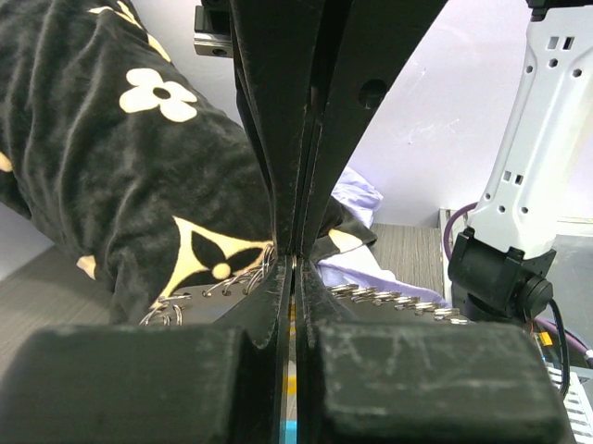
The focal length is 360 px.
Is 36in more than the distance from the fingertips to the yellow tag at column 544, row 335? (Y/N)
Y
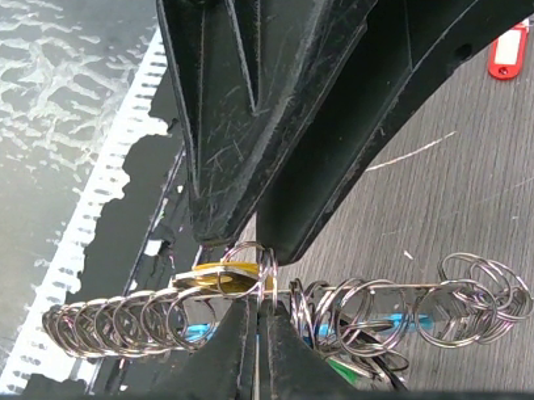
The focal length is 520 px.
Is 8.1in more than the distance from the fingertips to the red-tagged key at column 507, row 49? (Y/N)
N
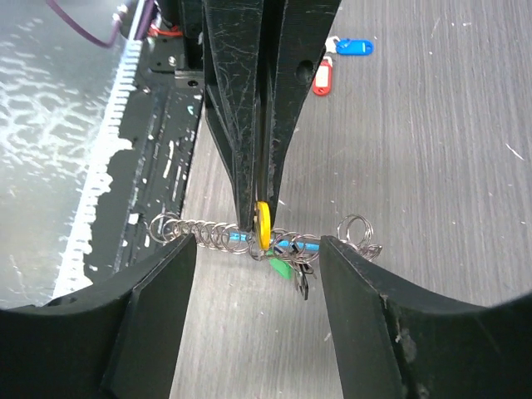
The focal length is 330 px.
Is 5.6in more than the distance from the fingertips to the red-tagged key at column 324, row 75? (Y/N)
N
